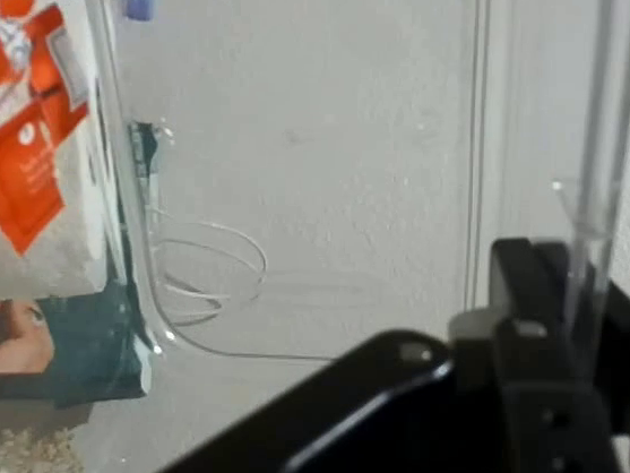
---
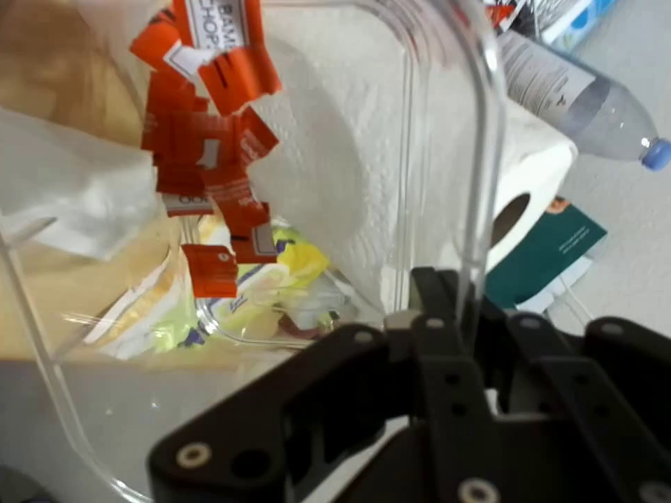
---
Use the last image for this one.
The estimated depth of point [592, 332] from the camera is 0.116 m.
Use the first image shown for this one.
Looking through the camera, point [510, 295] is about 0.139 m away.
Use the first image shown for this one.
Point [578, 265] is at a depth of 0.143 m.
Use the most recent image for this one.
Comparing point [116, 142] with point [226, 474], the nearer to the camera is point [226, 474].
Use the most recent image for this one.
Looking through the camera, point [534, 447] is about 0.087 m away.
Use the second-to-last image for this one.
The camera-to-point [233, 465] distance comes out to 0.098 m.
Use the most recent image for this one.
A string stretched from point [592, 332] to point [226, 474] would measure 0.085 m.
